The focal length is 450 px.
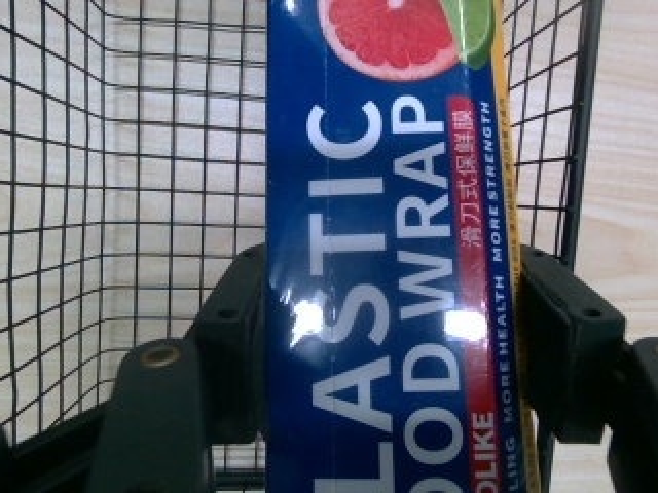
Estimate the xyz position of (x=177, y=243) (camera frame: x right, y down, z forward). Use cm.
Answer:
(-6.0, -0.1, 17.9)

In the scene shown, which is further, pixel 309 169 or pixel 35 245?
pixel 35 245

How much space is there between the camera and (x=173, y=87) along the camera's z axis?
17.2 centimetres

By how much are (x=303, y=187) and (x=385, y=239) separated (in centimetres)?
1.6

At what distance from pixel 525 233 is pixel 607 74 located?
7.7 cm

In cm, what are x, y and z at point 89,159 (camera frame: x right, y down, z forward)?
(-9.1, -3.3, 17.1)

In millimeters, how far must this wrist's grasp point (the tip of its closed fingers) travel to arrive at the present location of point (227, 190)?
91

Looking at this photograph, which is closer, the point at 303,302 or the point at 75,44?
the point at 303,302

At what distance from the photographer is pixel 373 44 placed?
77 mm

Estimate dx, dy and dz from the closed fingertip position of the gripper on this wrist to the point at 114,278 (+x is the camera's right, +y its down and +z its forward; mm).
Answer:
(-99, 6, 66)

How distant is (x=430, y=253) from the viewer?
0.234 ft

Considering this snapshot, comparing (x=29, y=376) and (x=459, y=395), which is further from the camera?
(x=29, y=376)

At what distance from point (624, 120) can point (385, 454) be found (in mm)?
193

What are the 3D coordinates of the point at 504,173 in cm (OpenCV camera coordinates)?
(3.0, -1.2, 7.5)

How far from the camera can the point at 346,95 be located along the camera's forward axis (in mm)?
76

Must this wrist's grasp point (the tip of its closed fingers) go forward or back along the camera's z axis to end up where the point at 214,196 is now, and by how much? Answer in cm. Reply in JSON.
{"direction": "forward", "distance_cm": 6.7}

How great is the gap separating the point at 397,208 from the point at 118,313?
0.147 metres

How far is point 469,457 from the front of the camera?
0.069 meters

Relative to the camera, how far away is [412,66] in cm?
7.6

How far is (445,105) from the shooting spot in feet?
0.244

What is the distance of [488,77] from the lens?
2.99 inches

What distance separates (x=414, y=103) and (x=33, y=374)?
7.24 inches

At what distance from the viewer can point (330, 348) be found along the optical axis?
7.3cm

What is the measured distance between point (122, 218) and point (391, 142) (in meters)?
0.136

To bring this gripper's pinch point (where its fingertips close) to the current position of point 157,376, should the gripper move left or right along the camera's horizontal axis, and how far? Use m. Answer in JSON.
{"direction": "left", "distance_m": 0.038}
